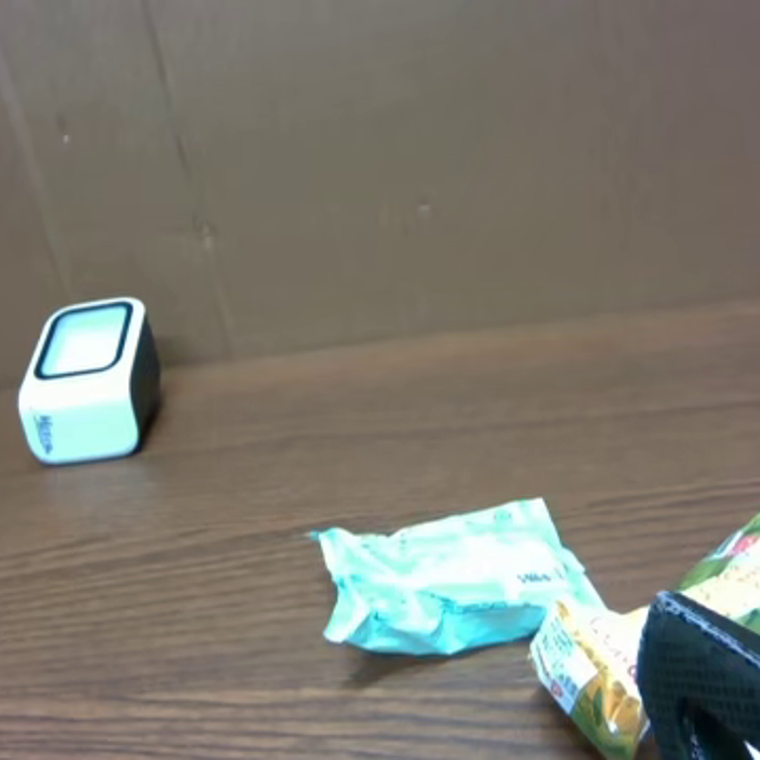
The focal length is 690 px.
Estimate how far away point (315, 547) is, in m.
0.39
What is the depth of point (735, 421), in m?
0.43
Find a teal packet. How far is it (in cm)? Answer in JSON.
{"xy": [448, 583], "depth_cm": 31.7}
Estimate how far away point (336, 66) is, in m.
0.55
